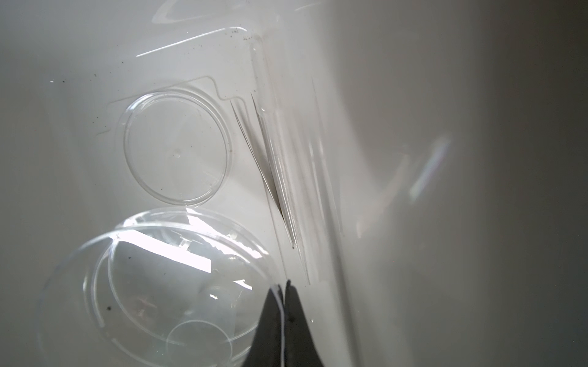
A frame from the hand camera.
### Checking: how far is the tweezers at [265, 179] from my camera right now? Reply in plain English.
The distance between the lens and the tweezers at [265, 179] is 18.7 centimetres.

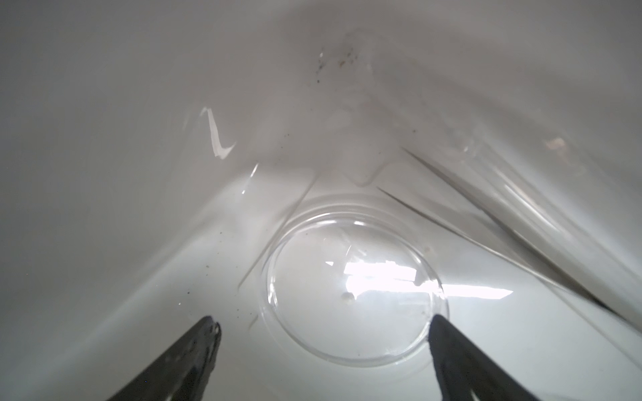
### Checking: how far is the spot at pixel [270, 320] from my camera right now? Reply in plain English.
The distance between the lens and the spot at pixel [270, 320] is 13.9 centimetres.

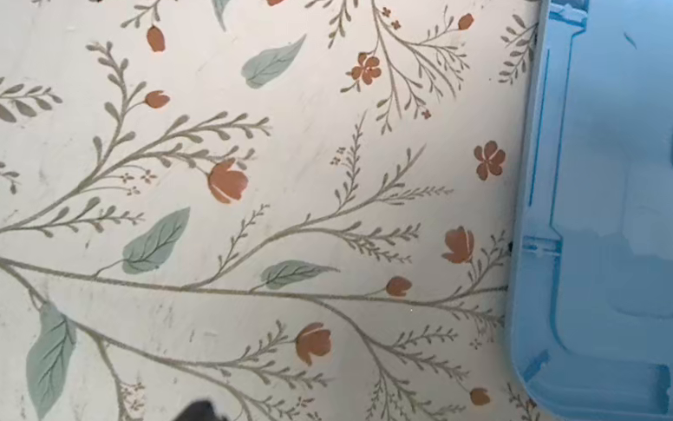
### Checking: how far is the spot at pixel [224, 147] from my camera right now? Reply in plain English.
The distance between the lens and the spot at pixel [224, 147] is 26.1 centimetres.

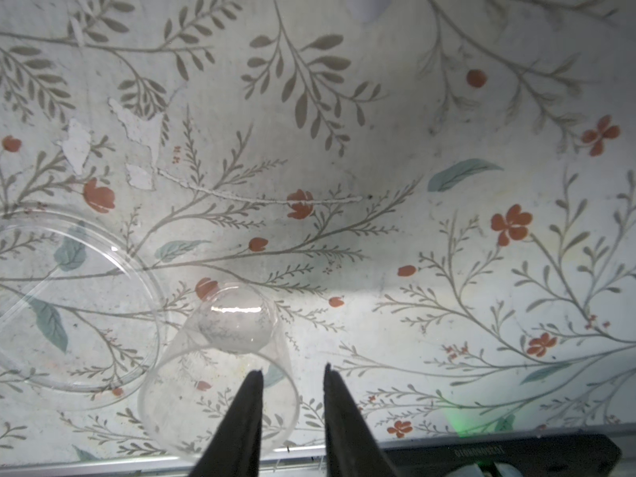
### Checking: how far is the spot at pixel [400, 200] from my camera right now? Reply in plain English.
The distance between the lens and the spot at pixel [400, 200] is 12.0 centimetres.

